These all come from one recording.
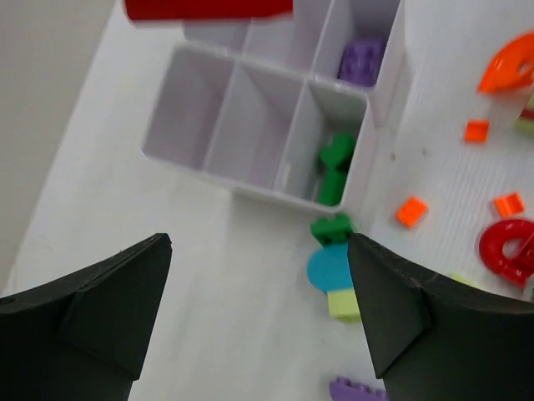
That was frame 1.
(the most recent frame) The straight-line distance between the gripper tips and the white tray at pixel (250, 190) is 4 inches.
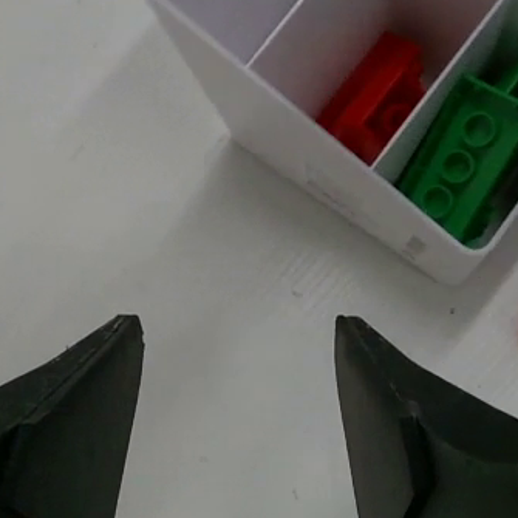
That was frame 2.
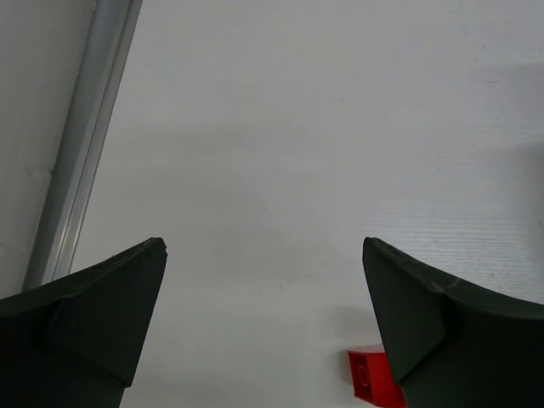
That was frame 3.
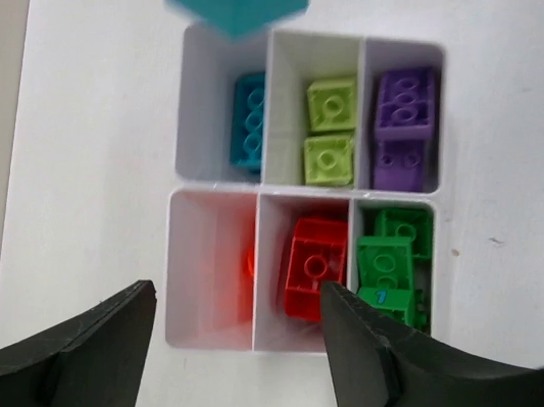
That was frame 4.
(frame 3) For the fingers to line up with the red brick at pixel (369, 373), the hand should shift 3 inches to the right.
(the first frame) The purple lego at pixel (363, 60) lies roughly 9 inches from the fingertips.
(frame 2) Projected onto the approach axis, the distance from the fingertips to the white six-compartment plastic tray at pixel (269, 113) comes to 4 inches.
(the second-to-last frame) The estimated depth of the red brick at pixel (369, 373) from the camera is 8 inches.
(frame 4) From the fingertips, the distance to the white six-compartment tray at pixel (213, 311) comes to 5 inches.
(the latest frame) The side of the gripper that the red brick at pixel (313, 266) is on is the right.
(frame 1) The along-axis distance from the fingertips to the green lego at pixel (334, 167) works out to 5 inches.
